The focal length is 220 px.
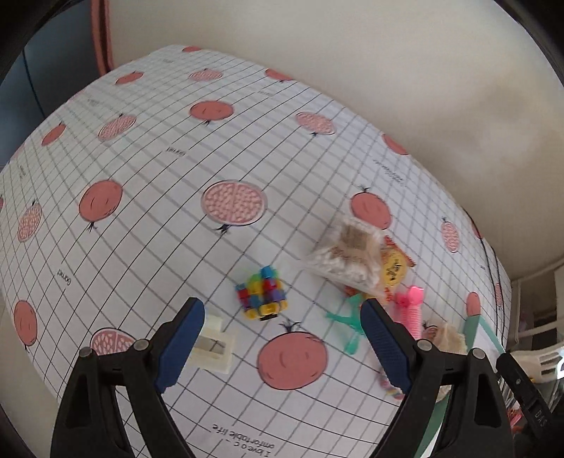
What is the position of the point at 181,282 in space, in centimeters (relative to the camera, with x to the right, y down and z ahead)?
(-9.5, 3.8, 18.8)

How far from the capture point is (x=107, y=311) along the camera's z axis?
156mm

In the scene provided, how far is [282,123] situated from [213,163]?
0.136m

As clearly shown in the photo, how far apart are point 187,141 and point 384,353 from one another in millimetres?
304

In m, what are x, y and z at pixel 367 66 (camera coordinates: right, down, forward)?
(0.176, -0.362, 0.308)

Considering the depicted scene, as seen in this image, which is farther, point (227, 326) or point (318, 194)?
point (318, 194)

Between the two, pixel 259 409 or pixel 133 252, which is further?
pixel 133 252

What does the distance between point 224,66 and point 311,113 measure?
244 mm

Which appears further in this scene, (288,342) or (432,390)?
(288,342)

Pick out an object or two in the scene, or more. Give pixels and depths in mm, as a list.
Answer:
- colourful block cube (263, 295): 189 mm
- yellow snack packet (394, 269): 219 mm
- checked tablecloth (148, 183): 215 mm

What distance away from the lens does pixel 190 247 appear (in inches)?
7.96

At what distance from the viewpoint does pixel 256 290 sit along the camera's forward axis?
19.1 cm

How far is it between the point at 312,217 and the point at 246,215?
2.98 inches

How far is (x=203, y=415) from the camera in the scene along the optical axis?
0.144 m

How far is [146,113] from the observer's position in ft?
0.834

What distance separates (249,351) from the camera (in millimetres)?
180

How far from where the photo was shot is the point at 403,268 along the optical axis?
0.224 m

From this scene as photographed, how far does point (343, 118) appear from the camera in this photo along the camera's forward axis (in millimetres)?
350
